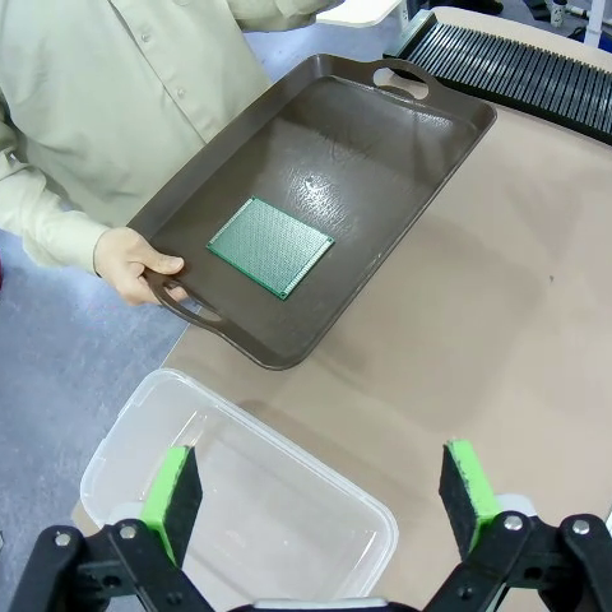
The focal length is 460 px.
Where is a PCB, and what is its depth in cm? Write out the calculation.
Pixel: (269, 246)
Edges: (248, 276), (289, 215)
Apparent span = √((289 − 248)² + (276 − 215)²) = 73 px
Physical span ≈ 7.8 cm
Depth = focal length × physical span ÷ apparent span = 460 × 7.8 ÷ 73 = 49.2 cm
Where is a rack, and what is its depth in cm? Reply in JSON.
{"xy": [525, 83], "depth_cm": 65.7}
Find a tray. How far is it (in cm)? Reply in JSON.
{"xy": [411, 129], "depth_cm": 49.5}
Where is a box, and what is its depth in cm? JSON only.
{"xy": [231, 509], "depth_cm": 51.7}
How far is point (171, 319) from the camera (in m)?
1.67
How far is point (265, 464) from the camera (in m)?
0.53
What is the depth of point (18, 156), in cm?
52.1
